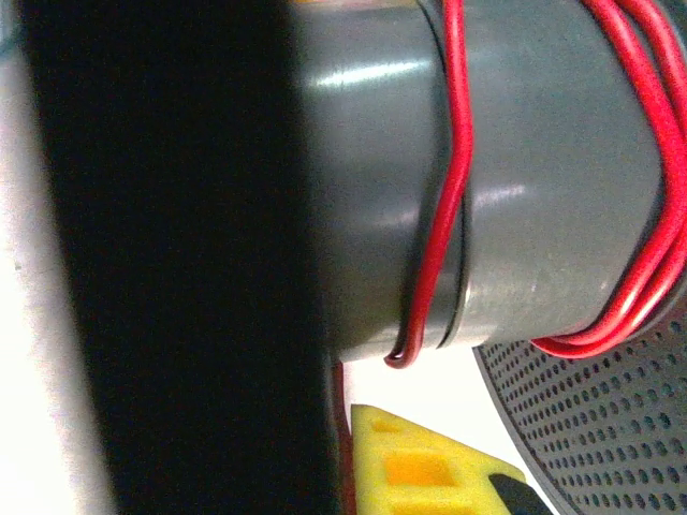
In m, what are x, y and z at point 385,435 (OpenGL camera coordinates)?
(0.008, -0.030, -0.072)

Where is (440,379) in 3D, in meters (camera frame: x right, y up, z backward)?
(0.082, -0.096, -0.336)

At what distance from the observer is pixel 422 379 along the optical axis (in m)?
0.337

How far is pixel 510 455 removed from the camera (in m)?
0.322

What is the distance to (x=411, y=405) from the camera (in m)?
0.334

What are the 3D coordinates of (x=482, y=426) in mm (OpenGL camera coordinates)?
(113, -131, -326)

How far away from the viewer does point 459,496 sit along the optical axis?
0.058 metres

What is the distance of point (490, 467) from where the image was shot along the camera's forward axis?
0.062m

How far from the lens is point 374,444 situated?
0.069 metres

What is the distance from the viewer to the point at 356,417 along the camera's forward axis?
78mm

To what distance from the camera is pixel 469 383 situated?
333mm

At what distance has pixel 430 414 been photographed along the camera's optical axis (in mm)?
332
